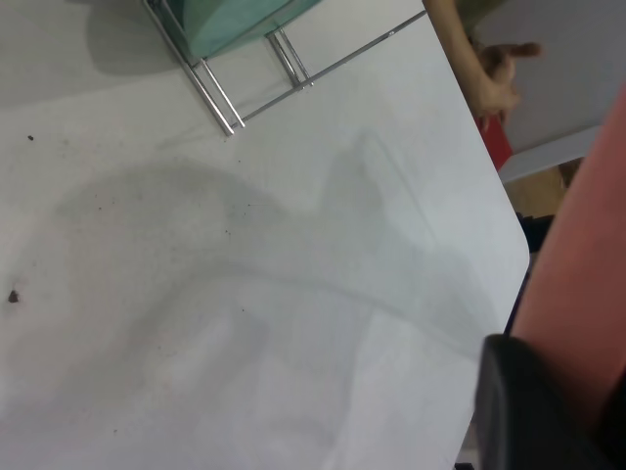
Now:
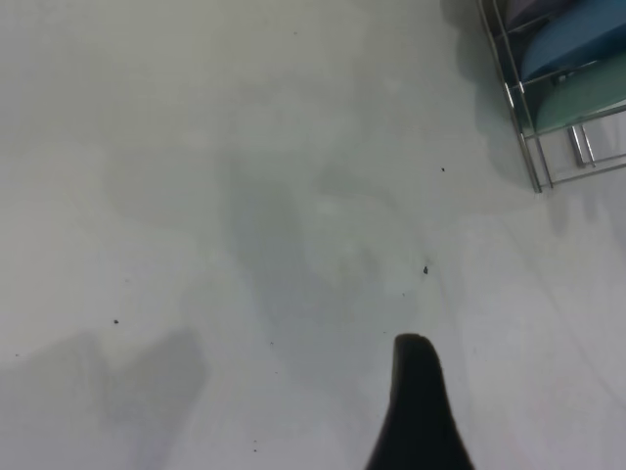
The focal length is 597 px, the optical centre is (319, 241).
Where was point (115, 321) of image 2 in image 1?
out of view
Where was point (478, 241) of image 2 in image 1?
[128, 224]
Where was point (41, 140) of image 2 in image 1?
out of view
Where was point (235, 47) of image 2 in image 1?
out of view
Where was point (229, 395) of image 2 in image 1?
out of view
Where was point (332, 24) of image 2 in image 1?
out of view
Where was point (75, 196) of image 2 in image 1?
out of view
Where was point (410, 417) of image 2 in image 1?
on the gripper
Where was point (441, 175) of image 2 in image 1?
[29, 146]
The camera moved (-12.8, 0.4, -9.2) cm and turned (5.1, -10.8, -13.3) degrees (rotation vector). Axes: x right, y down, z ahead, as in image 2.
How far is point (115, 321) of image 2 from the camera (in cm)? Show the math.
Same point in image 1: out of view, so can't triangulate
Depth ≈ 20.5 cm
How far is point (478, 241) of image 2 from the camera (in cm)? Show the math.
Same point in image 1: (128, 224)
Lens distortion: small
Corrected for the turn = (128, 224) rotated by (-5.1, 10.8, 13.3) degrees = (248, 247)
Parallax in x = 248 - 478 = -230 px
Pixels from centre = 248 - 319 = -71 px
Depth = (focal length * move right - pixels from centre * move ahead) / parallax = (597 * (-12.8) - (-71) * (-9.2)) / (-230) = (-7641.6 - 653.2) / (-230) = -8294.8 / (-230) = 36.1 cm
